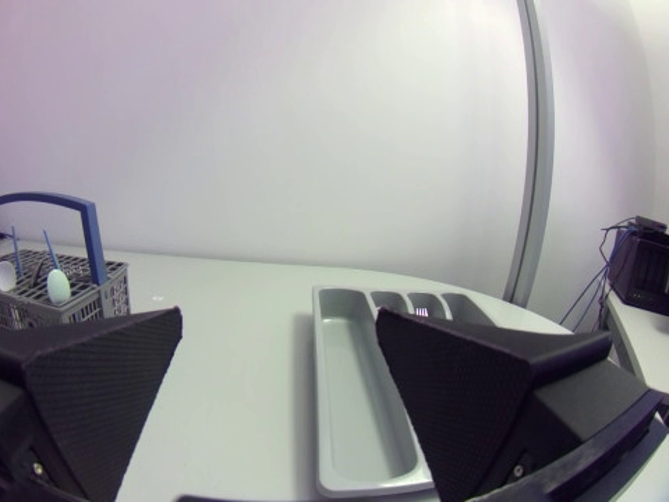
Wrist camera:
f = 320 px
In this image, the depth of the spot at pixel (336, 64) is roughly 0.698 m.
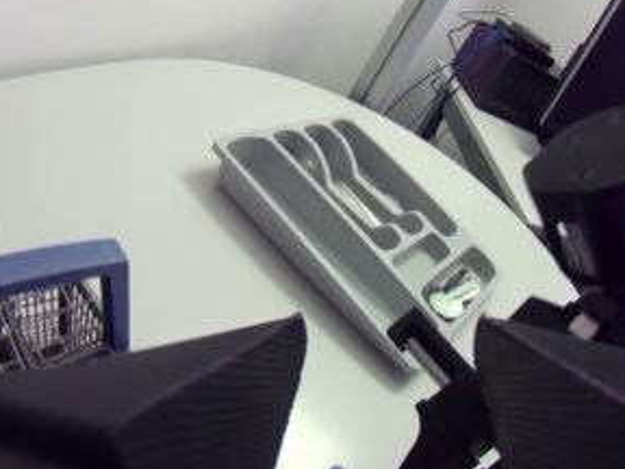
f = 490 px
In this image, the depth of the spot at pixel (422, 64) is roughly 1.413 m.
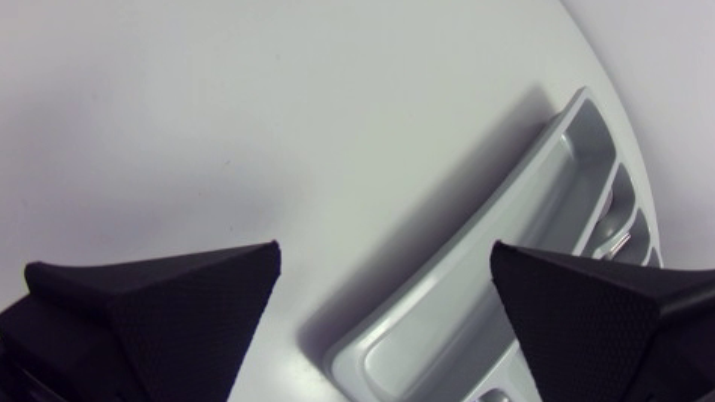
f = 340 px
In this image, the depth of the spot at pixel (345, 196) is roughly 0.216 m.
